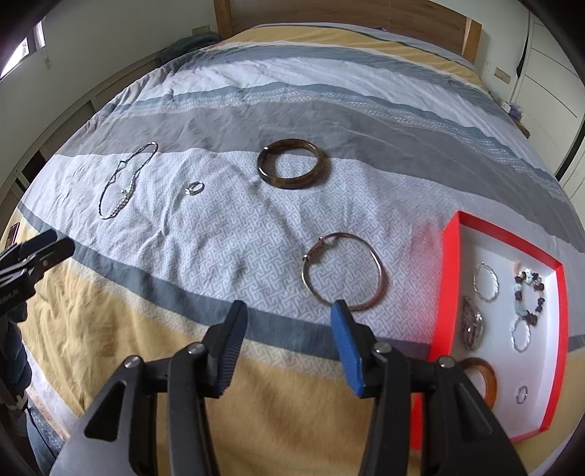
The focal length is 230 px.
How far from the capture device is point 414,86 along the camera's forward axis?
0.433 meters

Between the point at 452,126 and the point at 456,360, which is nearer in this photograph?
the point at 456,360

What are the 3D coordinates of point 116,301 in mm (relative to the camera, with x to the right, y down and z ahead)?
(-171, 54, 170)

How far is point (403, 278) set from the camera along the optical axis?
0.572 feet

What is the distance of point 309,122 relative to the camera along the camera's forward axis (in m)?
0.288

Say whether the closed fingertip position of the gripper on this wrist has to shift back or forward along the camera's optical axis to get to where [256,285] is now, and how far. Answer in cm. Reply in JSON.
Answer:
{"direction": "forward", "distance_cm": 4.4}

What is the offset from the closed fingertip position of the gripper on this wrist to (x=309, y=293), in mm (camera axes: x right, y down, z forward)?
(14, -1, 41)

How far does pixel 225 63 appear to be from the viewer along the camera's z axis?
60.5 cm

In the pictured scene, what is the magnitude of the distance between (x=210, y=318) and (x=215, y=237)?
75 mm

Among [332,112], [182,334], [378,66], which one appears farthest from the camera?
[378,66]

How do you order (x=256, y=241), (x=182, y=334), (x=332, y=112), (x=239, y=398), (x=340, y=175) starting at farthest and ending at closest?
(x=332, y=112) → (x=340, y=175) → (x=256, y=241) → (x=182, y=334) → (x=239, y=398)

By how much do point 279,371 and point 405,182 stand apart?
9.02 inches

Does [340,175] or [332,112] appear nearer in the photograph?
[340,175]

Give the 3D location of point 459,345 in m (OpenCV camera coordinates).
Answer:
(0.148, 0.085, 0.139)

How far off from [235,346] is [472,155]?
1.414ft

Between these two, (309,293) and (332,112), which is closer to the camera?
(309,293)

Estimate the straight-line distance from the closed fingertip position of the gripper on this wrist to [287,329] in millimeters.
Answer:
35

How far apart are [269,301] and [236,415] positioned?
9.1 centimetres

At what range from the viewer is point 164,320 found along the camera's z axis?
0.160m

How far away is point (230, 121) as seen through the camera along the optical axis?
1.032 feet

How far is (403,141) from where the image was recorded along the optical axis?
27.1 centimetres

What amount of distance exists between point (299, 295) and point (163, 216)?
0.545 ft

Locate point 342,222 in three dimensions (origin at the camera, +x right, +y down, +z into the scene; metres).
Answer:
(0.048, -0.023, 0.203)

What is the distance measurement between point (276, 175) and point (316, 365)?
0.191 m

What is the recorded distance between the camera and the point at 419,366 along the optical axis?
0.218 feet

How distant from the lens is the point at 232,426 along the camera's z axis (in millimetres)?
117

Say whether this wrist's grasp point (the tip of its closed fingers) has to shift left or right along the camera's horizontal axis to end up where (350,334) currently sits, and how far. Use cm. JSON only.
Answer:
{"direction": "right", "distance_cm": 2.4}
